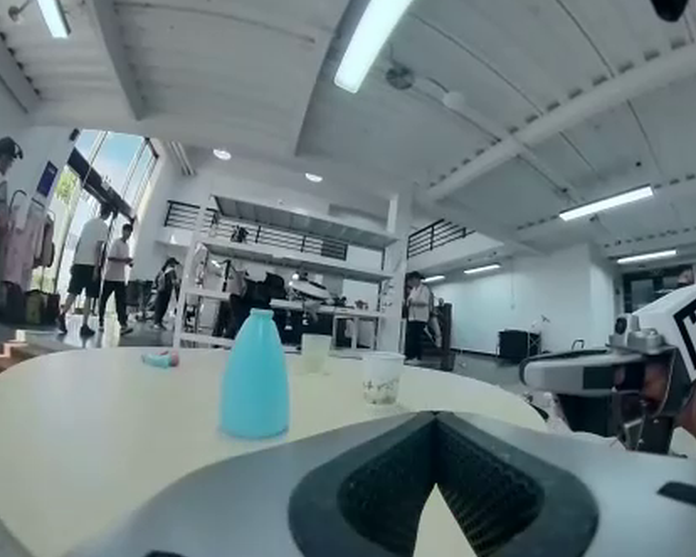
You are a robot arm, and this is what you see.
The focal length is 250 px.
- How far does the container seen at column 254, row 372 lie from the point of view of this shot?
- 27.3 cm.
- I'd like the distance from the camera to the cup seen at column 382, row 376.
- 38.8 cm.
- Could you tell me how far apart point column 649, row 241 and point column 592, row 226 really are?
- 157.1 cm.
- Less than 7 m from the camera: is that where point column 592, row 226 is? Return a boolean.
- True
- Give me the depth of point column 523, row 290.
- 450.4 cm.
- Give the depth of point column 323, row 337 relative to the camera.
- 67.8 cm.
